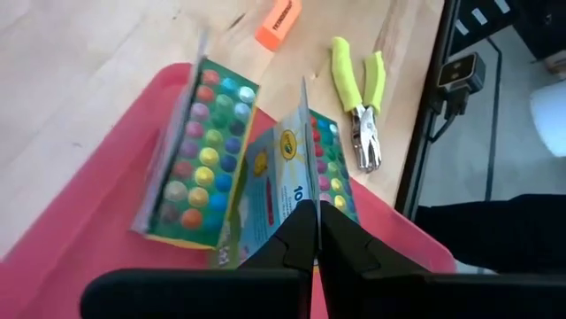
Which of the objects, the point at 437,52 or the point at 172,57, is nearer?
the point at 172,57

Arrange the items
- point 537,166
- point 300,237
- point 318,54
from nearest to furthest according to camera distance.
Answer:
1. point 300,237
2. point 318,54
3. point 537,166

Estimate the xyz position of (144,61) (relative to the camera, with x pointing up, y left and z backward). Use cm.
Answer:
(7.2, 10.0, -20.2)

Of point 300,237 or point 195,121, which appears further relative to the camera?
point 195,121

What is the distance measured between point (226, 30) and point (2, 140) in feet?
0.55

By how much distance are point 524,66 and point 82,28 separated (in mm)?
3862

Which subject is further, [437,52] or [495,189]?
[495,189]

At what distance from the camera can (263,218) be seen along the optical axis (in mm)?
129

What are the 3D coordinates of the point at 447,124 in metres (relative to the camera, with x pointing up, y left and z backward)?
(0.046, -0.196, -0.346)

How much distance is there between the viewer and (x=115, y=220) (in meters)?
0.17

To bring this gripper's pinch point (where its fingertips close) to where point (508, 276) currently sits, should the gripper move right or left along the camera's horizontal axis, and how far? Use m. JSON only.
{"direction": "right", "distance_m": 0.018}

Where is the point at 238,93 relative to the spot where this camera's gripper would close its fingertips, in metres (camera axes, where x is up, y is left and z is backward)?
(0.048, 0.030, -0.012)

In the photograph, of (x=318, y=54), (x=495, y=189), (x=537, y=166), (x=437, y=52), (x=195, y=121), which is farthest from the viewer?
(x=537, y=166)

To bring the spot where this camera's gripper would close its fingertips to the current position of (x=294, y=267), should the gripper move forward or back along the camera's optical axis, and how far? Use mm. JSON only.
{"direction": "back", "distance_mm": 50}

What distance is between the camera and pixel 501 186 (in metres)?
2.18

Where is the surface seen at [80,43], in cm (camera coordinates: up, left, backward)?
(7.7, 13.3, -18.4)

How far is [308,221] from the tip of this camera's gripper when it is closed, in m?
0.03

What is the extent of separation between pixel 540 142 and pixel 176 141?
142.68 inches

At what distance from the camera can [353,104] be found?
278mm

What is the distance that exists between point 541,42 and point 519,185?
5.482ft

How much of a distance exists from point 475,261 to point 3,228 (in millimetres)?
855

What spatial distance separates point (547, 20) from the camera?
0.63 meters

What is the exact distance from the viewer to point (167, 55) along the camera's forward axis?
21.1 cm

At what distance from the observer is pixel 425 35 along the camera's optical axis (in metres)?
0.41

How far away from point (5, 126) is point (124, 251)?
0.10 meters

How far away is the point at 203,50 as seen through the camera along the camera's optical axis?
22.0 cm

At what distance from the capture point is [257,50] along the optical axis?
9.97 inches
